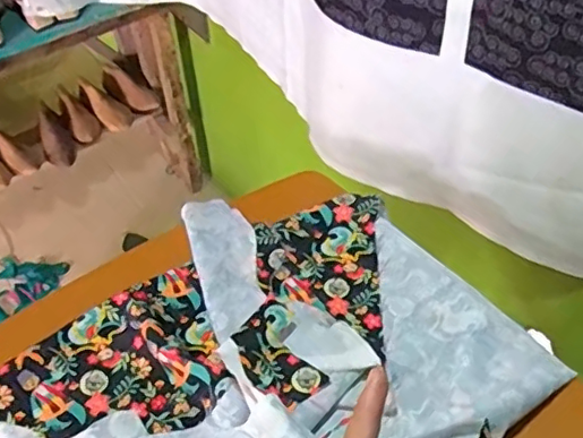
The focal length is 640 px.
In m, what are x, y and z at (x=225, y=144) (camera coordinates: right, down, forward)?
(-0.180, -0.197, 1.736)

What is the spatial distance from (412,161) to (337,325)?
1.007ft

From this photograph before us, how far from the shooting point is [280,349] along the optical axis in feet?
2.07

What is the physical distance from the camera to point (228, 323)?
652mm

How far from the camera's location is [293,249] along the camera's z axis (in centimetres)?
74.1

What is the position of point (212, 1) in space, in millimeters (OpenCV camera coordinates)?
(-153, -410, 1241)

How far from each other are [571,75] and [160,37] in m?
0.99

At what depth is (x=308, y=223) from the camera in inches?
29.94

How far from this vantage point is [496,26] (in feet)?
2.26

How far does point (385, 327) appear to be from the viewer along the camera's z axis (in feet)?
2.21

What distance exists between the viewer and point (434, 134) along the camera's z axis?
2.696 feet

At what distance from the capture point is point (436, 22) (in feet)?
2.42

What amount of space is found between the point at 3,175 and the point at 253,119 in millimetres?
638

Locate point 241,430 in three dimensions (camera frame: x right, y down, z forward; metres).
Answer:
(-0.046, 0.194, 0.572)

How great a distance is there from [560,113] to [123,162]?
4.478 feet

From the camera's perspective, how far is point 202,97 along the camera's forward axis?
1605 mm

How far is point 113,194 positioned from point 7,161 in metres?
0.38
